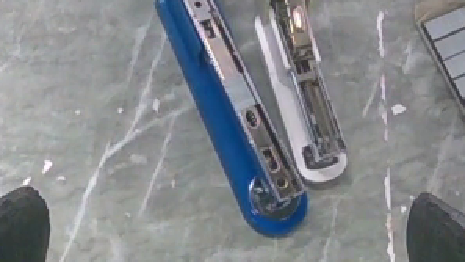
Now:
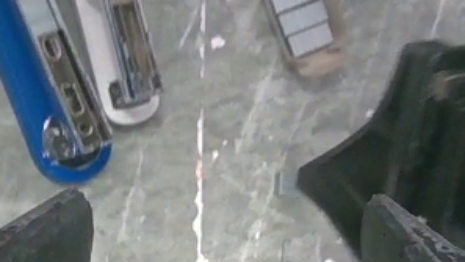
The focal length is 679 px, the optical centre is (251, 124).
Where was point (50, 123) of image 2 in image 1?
[255, 183]
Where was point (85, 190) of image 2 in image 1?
[287, 241]
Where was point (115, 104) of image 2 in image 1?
[308, 165]
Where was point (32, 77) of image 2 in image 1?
[237, 145]
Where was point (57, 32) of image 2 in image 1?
[255, 106]
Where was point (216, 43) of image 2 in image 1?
[397, 109]
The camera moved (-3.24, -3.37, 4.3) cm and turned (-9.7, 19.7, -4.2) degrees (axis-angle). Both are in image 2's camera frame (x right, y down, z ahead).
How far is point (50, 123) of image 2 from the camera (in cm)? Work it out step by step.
Same point in image 1: (255, 183)
Lens distortion: small
Corrected for the turn = (255, 183) rotated by (9.7, -19.7, 4.2) degrees = (12, 58)
Parallax in y = 58 − 123 = -65 px
Pixels from centre = 58 − 124 = -66 px
Depth = (focal length × move down − pixels from centre × move ahead) ÷ parallax = (679 × (-3.37) − (-66) × 4.3) ÷ (-65) = (-2288.23 − (-283.8)) ÷ (-65) = -2004.43 ÷ (-65) = 30.8 cm
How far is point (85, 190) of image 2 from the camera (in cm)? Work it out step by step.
Same point in image 1: (287, 241)
Lens distortion: small
Corrected for the turn = (287, 241) rotated by (9.7, -19.7, 4.2) degrees = (44, 120)
Parallax in y = 120 − 190 = -70 px
Pixels from centre = 120 − 124 = -4 px
Depth = (focal length × move down − pixels from centre × move ahead) ÷ parallax = (679 × (-3.37) − (-4) × 4.3) ÷ (-70) = (-2288.23 − (-17.2)) ÷ (-70) = -2271.03 ÷ (-70) = 32.4 cm
